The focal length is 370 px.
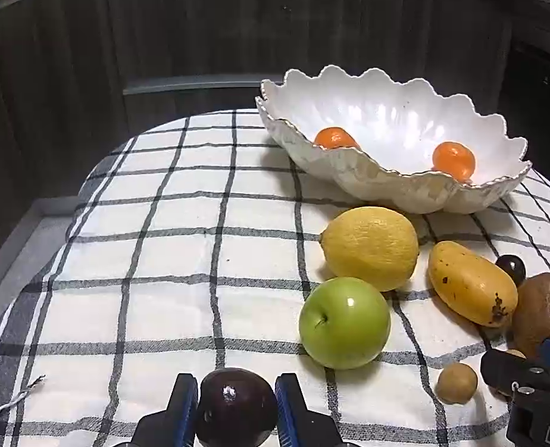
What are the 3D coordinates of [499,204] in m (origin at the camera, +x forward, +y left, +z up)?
(0.344, -0.243, 0.031)

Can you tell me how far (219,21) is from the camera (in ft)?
2.526

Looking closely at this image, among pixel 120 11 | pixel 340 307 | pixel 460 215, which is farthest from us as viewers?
pixel 120 11

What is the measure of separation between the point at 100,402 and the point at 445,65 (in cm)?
99.8

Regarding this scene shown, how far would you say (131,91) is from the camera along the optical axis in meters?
0.859

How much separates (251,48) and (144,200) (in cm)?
65.0

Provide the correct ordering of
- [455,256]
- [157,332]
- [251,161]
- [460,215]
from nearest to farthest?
[157,332]
[455,256]
[460,215]
[251,161]

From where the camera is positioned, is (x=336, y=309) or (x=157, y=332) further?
(x=157, y=332)

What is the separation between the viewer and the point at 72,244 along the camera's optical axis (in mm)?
261

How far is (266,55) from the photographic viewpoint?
2.719 feet

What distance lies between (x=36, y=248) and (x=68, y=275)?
3.085 ft

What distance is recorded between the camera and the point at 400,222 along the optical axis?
0.220 m

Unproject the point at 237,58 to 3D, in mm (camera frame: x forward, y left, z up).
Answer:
(830, 80, 409)

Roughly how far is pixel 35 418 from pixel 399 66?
3.170 feet

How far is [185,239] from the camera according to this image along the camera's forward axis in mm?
269

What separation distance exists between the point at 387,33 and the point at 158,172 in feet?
2.362

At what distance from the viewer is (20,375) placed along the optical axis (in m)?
0.163

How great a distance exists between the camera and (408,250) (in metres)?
0.210

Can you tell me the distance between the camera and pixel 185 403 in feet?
0.290

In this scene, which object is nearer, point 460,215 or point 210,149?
point 460,215

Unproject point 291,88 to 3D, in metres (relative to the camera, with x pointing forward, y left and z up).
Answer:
(0.414, -0.023, 0.160)

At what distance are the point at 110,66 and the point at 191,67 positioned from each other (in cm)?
21.0
